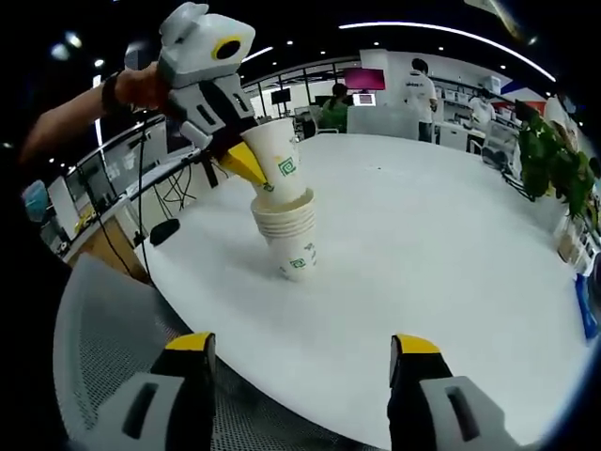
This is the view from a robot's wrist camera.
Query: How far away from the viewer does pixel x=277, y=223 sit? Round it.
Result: 20 cm
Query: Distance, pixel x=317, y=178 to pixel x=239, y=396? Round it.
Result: 53 cm
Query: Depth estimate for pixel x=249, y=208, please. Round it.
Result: 47 cm
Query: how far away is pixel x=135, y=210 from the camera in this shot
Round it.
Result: 129 cm
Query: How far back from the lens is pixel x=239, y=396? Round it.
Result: 15 cm
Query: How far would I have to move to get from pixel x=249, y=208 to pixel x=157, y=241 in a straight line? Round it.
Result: 26 cm
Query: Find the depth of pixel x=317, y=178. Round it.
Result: 54 cm
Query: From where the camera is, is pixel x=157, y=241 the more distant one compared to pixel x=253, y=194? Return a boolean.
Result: false
